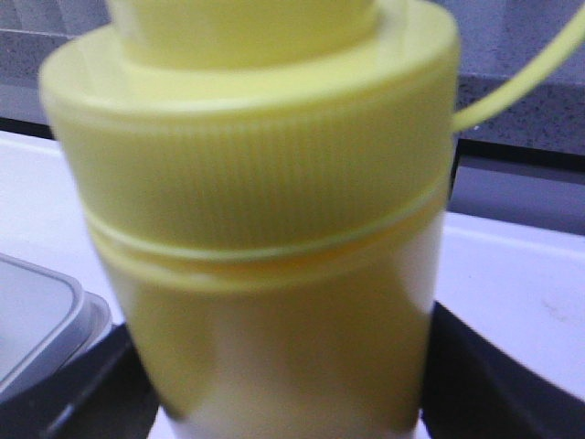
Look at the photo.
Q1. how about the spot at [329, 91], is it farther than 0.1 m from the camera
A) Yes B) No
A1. B

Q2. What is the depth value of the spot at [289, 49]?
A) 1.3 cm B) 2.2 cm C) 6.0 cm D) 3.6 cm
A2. C

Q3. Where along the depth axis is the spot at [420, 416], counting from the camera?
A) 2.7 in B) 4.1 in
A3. B

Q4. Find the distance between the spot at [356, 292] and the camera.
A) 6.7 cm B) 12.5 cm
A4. A

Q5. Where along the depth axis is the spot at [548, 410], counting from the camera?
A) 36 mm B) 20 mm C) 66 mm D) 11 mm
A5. C

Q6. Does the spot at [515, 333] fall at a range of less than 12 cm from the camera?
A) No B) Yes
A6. A

